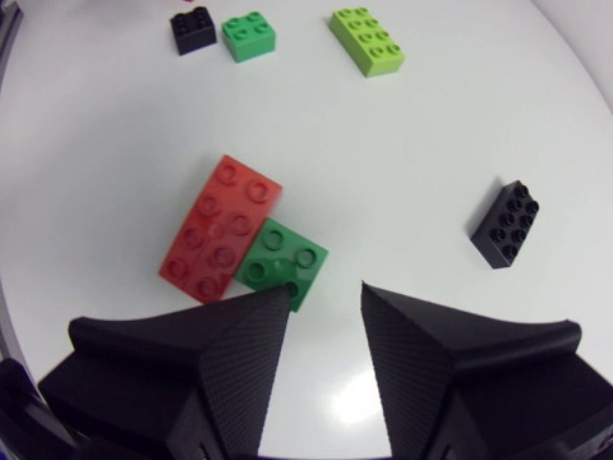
The long red brick seen at (220, 229) appears at a camera distance of 0.121m.
The square green brick seen at (280, 261) appears at a camera distance of 0.122m.
Pixel (558, 105) appears at a camera distance of 0.236m.
Pixel (104, 225) appears at a camera distance of 0.152m.
